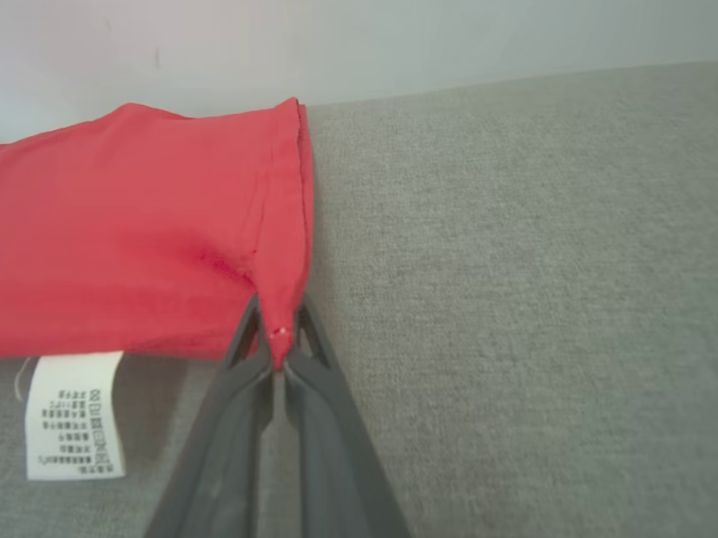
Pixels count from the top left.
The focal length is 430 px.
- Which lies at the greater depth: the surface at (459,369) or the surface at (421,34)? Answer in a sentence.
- The surface at (421,34) is further.
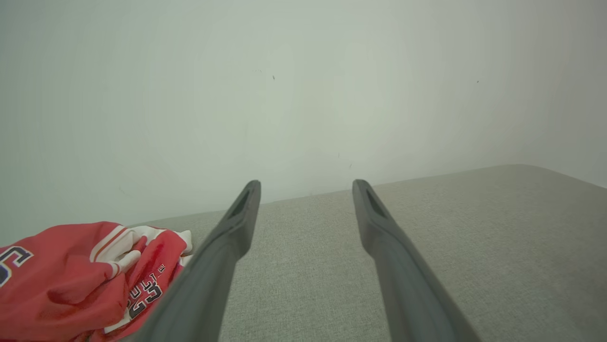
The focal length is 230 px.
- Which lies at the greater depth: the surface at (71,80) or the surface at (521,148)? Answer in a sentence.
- The surface at (521,148) is further.
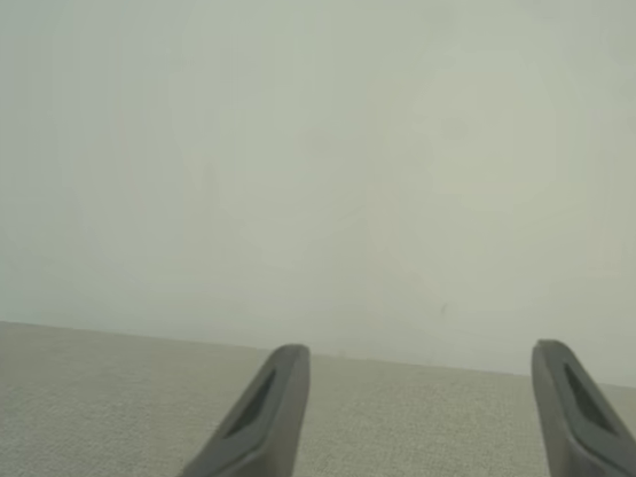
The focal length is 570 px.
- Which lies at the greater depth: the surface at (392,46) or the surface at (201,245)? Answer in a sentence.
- The surface at (201,245) is further.
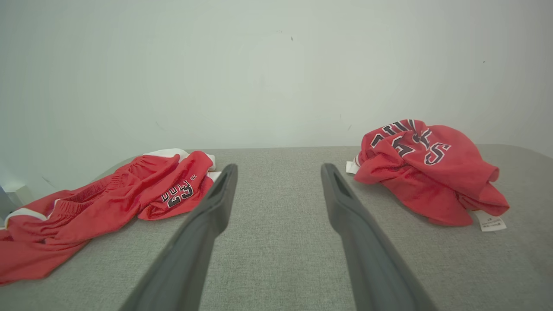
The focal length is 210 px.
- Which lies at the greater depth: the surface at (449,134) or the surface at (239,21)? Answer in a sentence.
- The surface at (239,21) is further.
